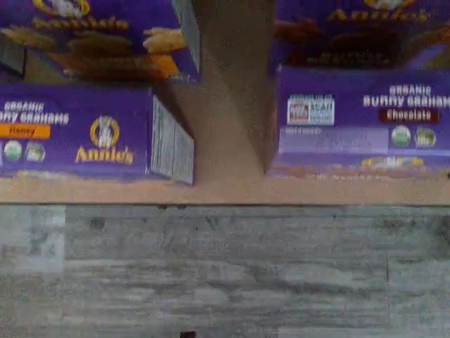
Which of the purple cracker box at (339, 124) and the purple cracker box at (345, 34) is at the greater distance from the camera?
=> The purple cracker box at (345, 34)
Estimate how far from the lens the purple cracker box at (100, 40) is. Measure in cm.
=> 32.7 cm
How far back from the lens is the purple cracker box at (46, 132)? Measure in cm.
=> 23.2 cm
